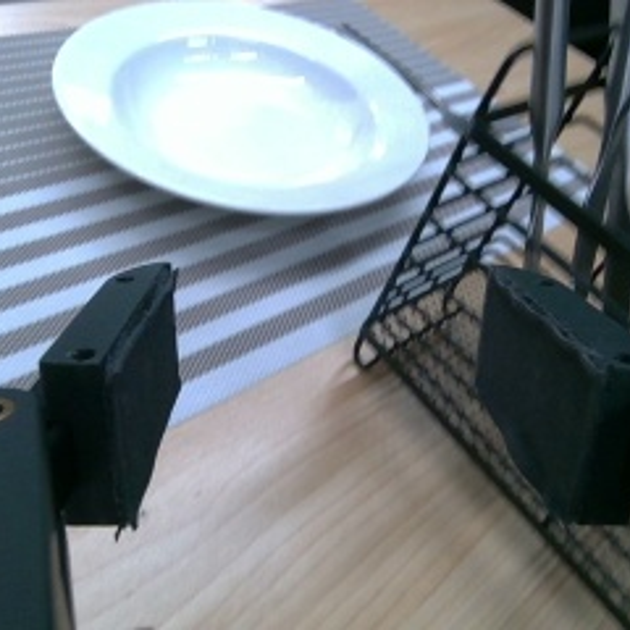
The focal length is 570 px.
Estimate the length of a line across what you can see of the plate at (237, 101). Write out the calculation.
True size ≈ 20.4 cm
Opposite edges: (57, 61), (426, 153)
Apparent size = √((426 − 57)² + (153 − 61)²) = 380 px
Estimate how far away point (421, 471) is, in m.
0.230
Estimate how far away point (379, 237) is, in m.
0.316
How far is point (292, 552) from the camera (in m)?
0.200
